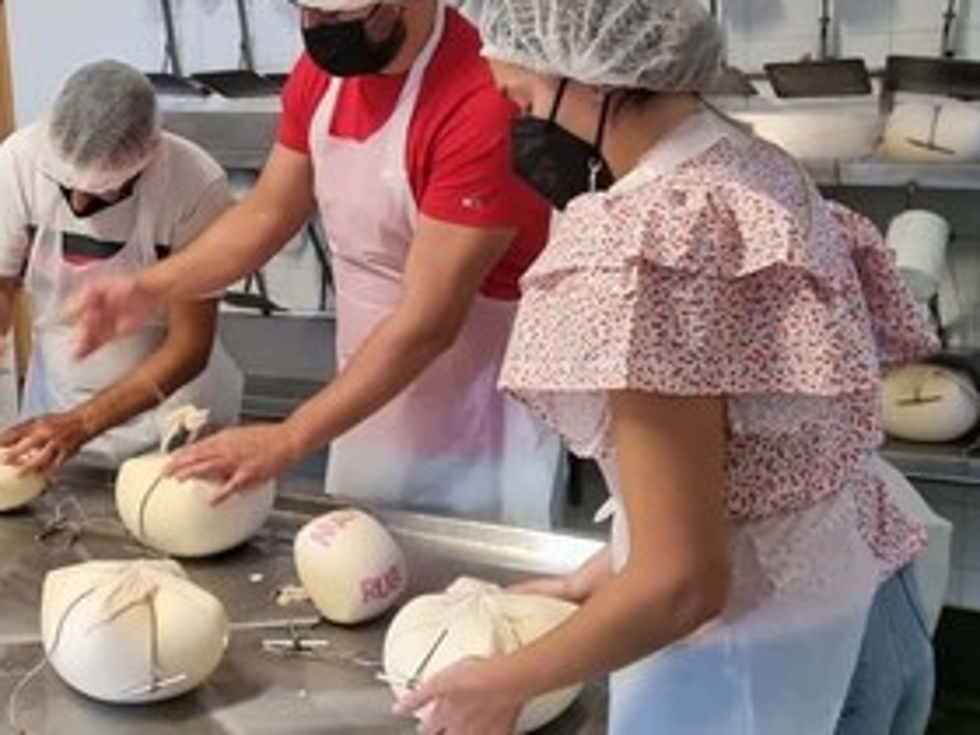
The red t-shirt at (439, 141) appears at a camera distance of 2.87 m.
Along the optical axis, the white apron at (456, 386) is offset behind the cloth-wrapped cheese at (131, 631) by 0.66 m.
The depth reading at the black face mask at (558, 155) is 2.20 m.
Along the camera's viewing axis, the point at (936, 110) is 3.57 m out.
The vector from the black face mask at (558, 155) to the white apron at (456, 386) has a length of 0.90 m.
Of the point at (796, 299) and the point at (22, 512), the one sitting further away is the point at (22, 512).
